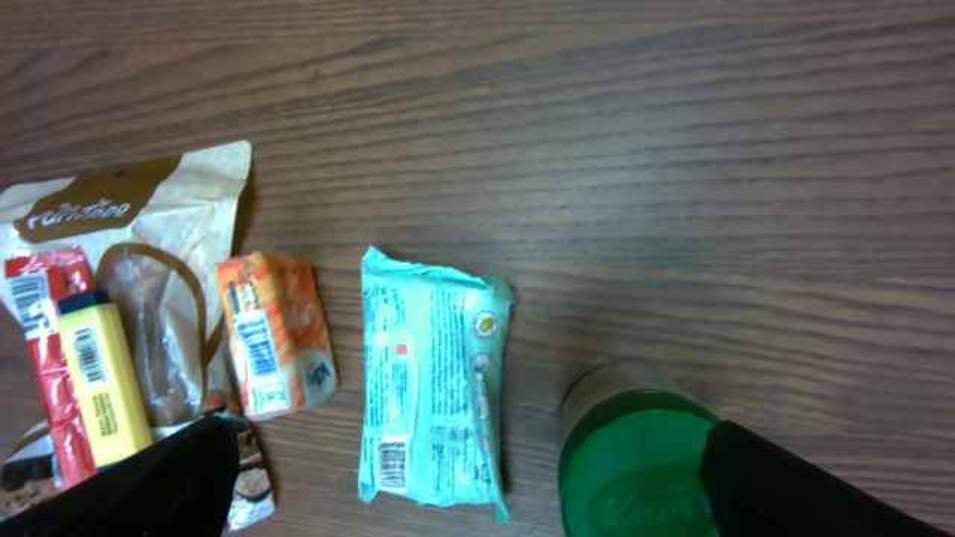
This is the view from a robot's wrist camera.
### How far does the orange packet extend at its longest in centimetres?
7.3 centimetres

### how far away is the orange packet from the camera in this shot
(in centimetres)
21.8 centimetres

